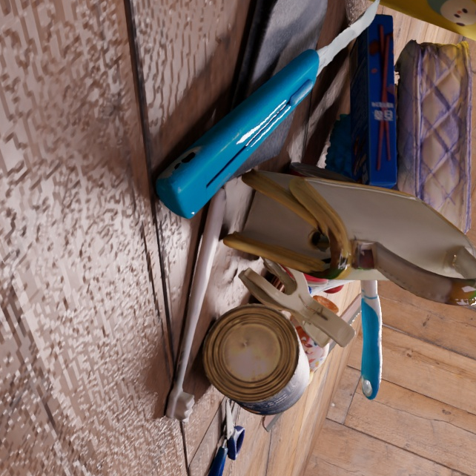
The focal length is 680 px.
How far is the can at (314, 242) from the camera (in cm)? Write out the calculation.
Edges: (248, 226), (375, 226)
Actual size across the line of sight ≈ 11.0 cm
Apparent size = 375 - 248 = 127 px
Distance = focal length · actual size / apparent size = 680 · 11.0 / 127 = 58.9 cm
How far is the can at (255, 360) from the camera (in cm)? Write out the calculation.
Edges: (255, 303), (255, 414)
Actual size across the line of sight ≈ 9.0 cm
Apparent size = 414 - 303 = 111 px
Distance = focal length · actual size / apparent size = 680 · 9.0 / 111 = 55.1 cm
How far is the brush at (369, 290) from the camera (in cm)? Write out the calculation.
Edges: (335, 123), (378, 392)
Actual size across the line of sight ≈ 29.8 cm
Apparent size = √((378 - 335)² + (392 - 123)²) = 272 px
Distance = focal length · actual size / apparent size = 680 · 29.8 / 272 = 74.5 cm
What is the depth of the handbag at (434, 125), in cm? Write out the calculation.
Edges: (464, 41), (464, 233)
Actual size across the line of sight ≈ 18.3 cm
Apparent size = 233 - 41 = 192 px
Distance = focal length · actual size / apparent size = 680 · 18.3 / 192 = 64.8 cm
